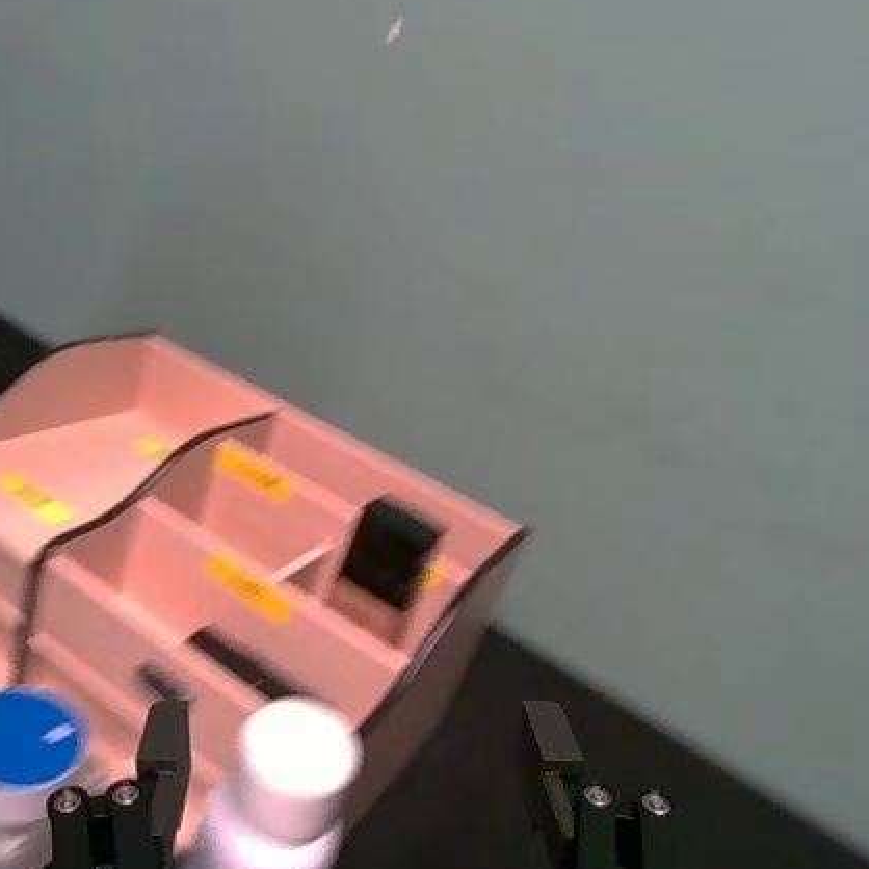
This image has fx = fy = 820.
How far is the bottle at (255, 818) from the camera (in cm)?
24.8
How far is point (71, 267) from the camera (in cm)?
80.3
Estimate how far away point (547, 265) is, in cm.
55.1
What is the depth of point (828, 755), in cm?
51.9
